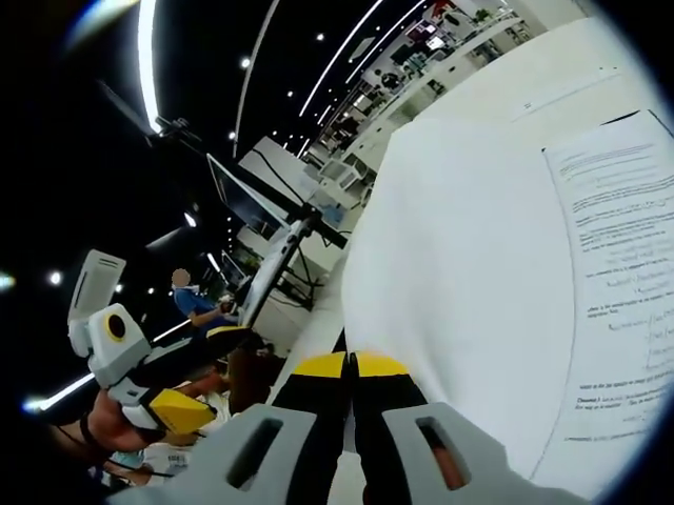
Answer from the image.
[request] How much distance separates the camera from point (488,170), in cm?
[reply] 23.1 cm or so.
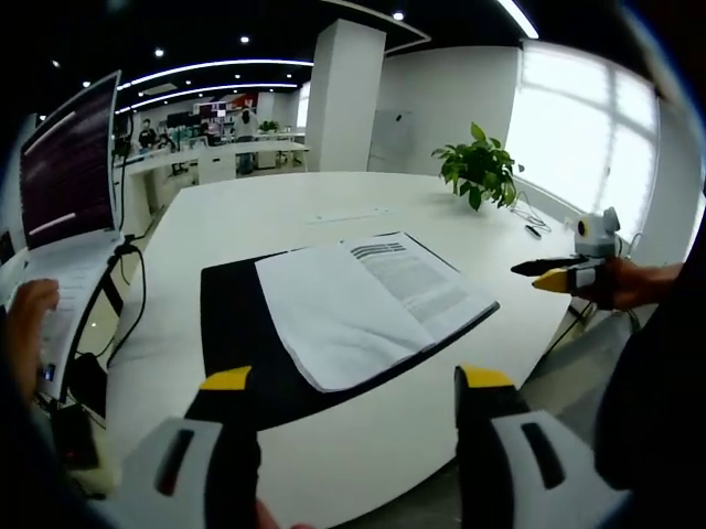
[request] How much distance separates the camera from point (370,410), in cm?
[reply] 21.9 cm or so.
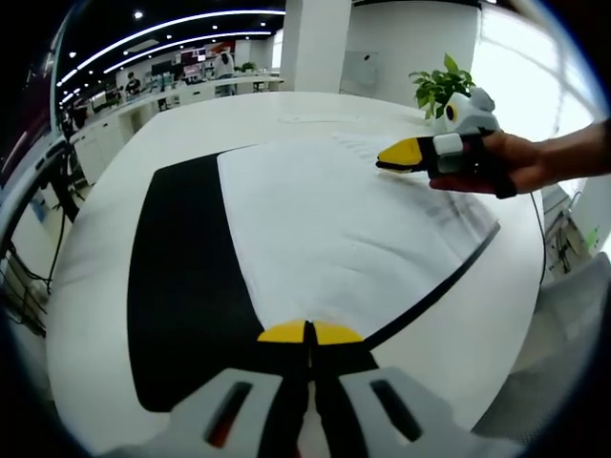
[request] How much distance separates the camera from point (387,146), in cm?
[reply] 34.6 cm or so.
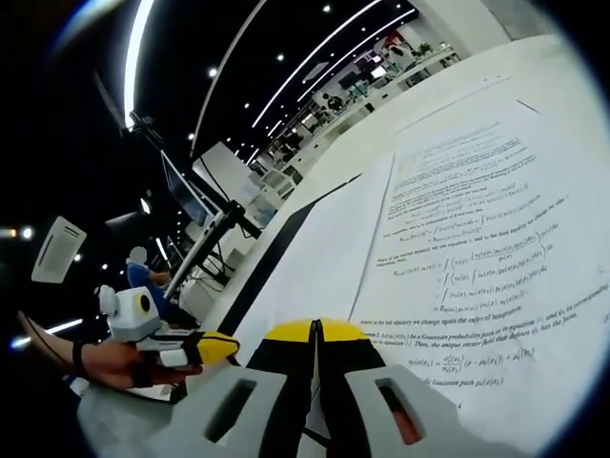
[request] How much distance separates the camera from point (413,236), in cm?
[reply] 12.4 cm or so.
